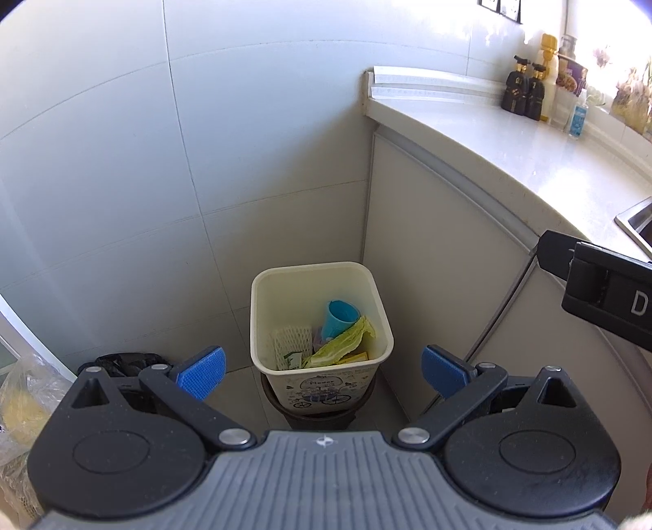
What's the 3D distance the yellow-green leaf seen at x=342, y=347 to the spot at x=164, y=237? 37.6 cm
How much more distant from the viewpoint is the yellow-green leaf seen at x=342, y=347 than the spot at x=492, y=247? 21.1 cm
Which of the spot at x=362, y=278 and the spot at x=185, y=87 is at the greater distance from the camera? the spot at x=362, y=278
